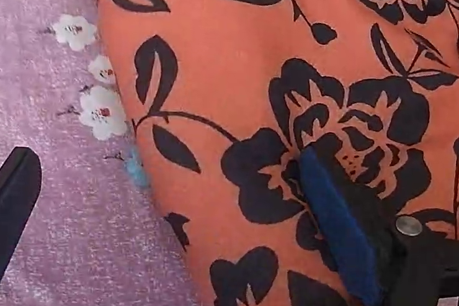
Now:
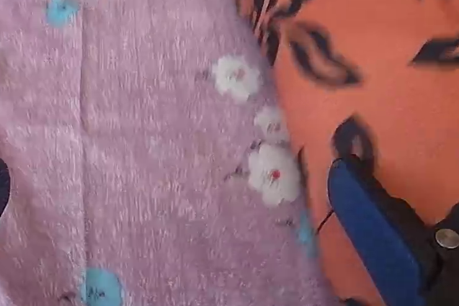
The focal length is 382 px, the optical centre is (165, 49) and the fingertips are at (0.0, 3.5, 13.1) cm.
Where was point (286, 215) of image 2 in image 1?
[115, 149]
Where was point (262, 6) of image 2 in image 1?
out of view
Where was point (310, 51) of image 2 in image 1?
out of view
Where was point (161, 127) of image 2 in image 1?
[4, 73]
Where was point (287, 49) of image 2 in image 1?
out of view
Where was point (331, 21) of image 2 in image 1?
out of view
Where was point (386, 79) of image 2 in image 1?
[192, 9]
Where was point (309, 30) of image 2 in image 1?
out of view
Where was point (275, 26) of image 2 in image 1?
out of view
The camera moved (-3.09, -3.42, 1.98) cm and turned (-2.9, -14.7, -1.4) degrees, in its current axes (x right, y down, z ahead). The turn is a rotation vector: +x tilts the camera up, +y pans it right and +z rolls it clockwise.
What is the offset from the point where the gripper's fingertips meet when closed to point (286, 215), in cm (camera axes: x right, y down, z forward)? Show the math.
In image 1: (115, 149)
Lens distortion: too large to triangulate
Depth ≈ 14.1 cm
Right of the camera ≈ 4.9 cm
Down from the camera ≈ 6.8 cm
Offset = (right, down, depth) - fingertips = (4.9, 6.8, 14.1) - (0.0, 3.5, 13.1) = (4.9, 3.3, 1.0) cm
Is that point where the fingertips would close? no
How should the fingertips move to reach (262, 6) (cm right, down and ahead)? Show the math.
In image 1: out of view, so can't triangulate
Depth ≈ 16.9 cm
Right of the camera = (x - centre x) × depth / focal length = (262 - 165) × 16.9 / 382 = 4.3 cm
Down from the camera = (y - centre y) × depth / focal length = (6 - 49) × 16.9 / 382 = -1.9 cm
Offset = (right, down, depth) - fingertips = (4.3, -1.9, 16.9) - (0.0, 3.5, 13.1) = (4.3, -5.4, 3.8) cm
Is that point where the fingertips would close? no
